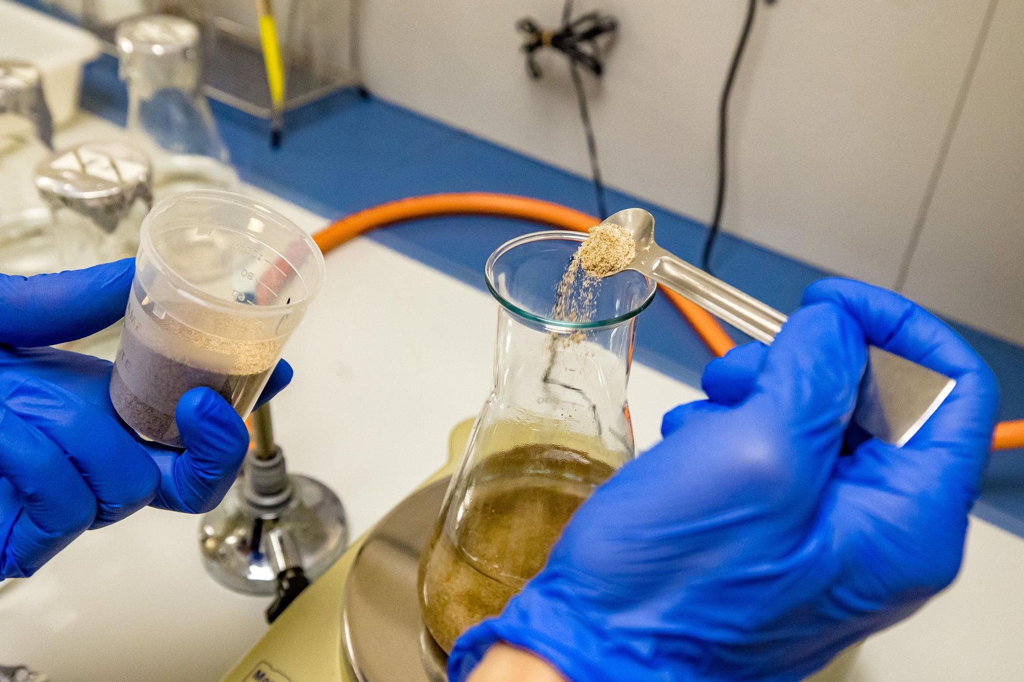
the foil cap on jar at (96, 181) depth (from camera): 62cm
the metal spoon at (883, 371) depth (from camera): 42cm
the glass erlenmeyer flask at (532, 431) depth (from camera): 46cm
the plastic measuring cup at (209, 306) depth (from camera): 42cm
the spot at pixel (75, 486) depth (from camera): 45cm
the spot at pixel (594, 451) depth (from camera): 46cm
